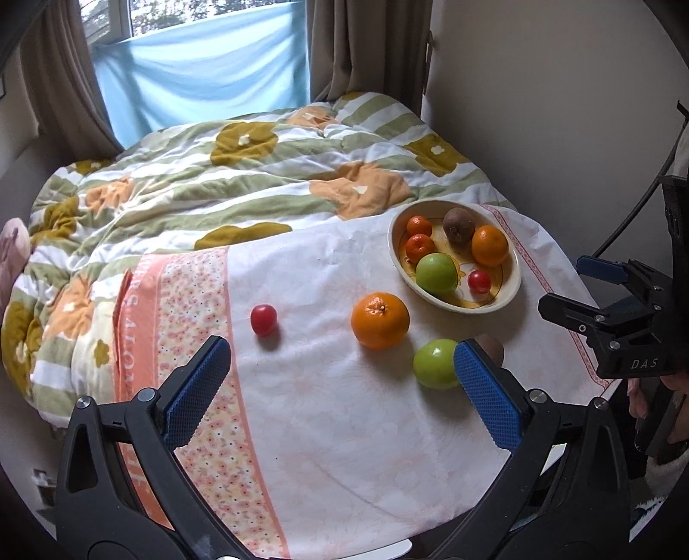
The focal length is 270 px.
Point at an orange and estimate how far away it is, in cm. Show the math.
Location: (379, 319)
Opposite edges: (353, 333), (406, 307)
Span in pixels = √((406 - 353)² + (333 - 307)²) = 59 px
True span ≈ 5.9 cm
Depth = focal length × true span / span in pixels = 270 × 5.9 / 59 = 27.0 cm
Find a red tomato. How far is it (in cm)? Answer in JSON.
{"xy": [264, 315], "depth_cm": 27.5}
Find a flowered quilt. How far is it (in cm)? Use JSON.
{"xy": [204, 185], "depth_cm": 69.6}
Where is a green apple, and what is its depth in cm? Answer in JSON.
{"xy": [434, 364], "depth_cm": 22.8}
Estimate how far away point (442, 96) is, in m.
1.079
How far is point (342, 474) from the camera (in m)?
0.195
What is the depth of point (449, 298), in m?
0.314
